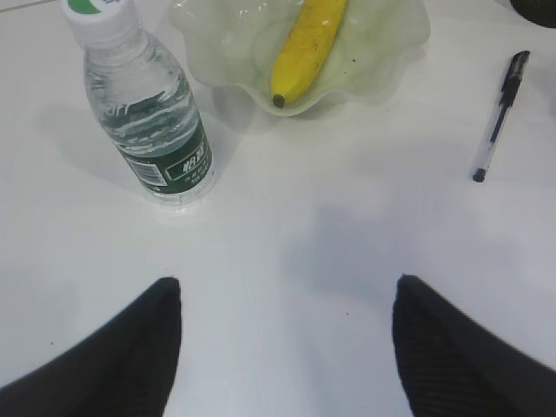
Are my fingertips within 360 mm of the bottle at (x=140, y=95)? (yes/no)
yes
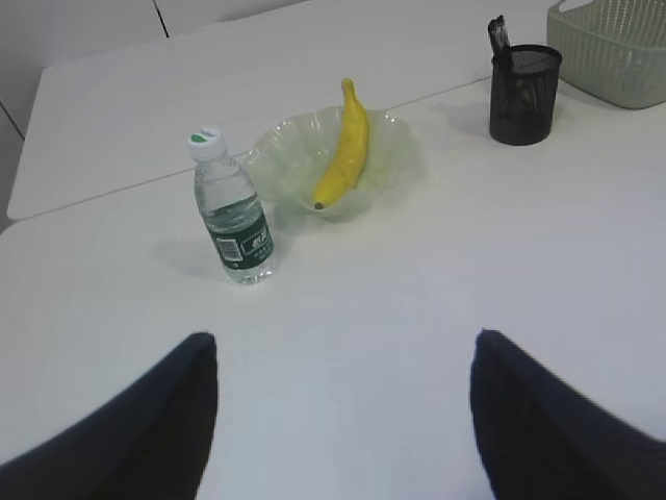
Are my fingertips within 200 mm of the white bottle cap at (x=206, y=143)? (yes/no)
no
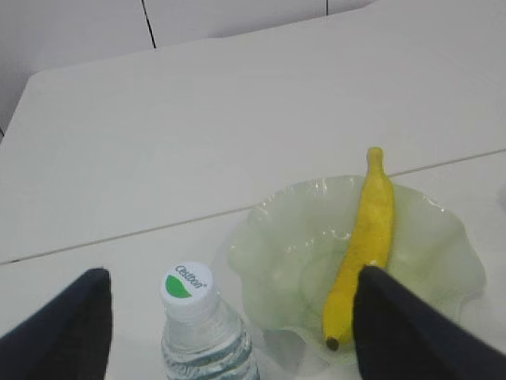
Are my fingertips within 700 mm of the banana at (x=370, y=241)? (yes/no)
yes
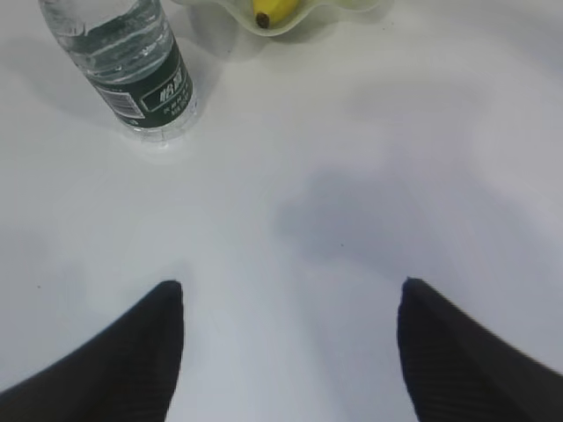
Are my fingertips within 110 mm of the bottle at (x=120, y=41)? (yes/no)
no
